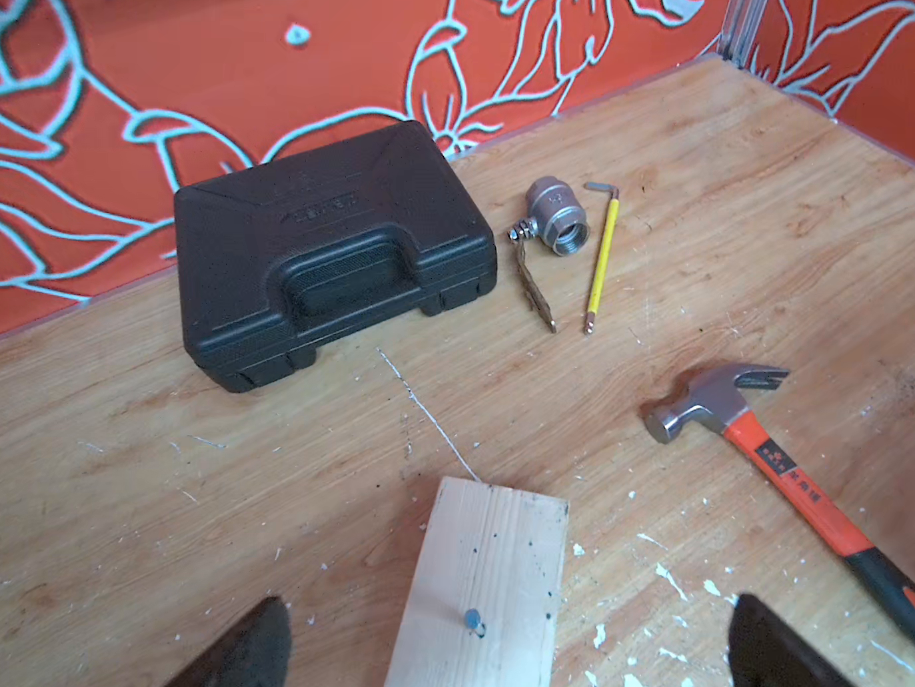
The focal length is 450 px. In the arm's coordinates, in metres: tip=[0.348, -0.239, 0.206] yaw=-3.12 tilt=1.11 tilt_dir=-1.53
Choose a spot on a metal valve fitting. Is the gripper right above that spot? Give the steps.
Metal valve fitting: pixel (555, 221)
Going straight down, the gripper lands at: (519, 675)
Gap right in the picture ≈ 0.038 m
Gap up in the picture ≈ 0.309 m
Picture right, in the arm's axes = (cos(yaw), sin(yaw)) = (cos(-3.12), sin(-3.12)) = (-1.000, -0.022)
Picture up, in the arm's axes = (-sin(yaw), cos(yaw)) = (0.022, -1.000)
Move = gap right * picture right + gap up * picture up = 0.038 * (-1.000, -0.022) + 0.309 * (0.022, -1.000) = (-0.031, -0.310) m
New position = tip + move = (0.348, -0.239) + (-0.031, -0.310) = (0.317, -0.549) m
Length of the move = sqrt((-0.031)^2 + (-0.310)^2) = 0.312 m
Lined up (within 0.02 m)? 0.312 >= 0.02, so no
